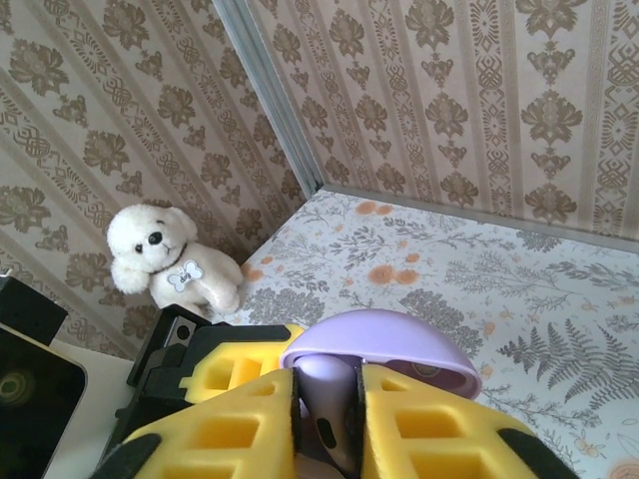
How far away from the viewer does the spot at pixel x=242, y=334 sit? Looks like 12.9 centimeters.
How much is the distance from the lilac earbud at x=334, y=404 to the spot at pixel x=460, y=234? Close to 56.6 centimeters.
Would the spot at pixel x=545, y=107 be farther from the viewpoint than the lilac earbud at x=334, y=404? yes
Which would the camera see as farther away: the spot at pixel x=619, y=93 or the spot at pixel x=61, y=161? Probably the spot at pixel x=61, y=161.
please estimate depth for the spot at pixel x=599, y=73 Approximately 41.3 centimeters.
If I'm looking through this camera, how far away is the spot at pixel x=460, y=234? It's roughly 61.0 centimeters from the lens.
